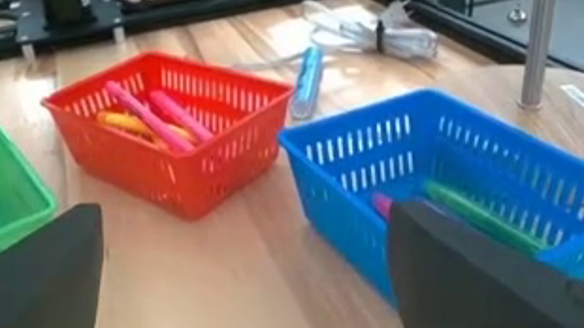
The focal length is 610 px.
point (17, 16) distance from viewpoint: 74 cm
front-most of point (149, 272), the red basket at (179, 129): point (149, 272)
nearest to cam (point (530, 325)|point (80, 16)): point (530, 325)
camera depth of point (277, 304): 32 cm
the red basket at (179, 129) to point (80, 16) dist: 33 cm
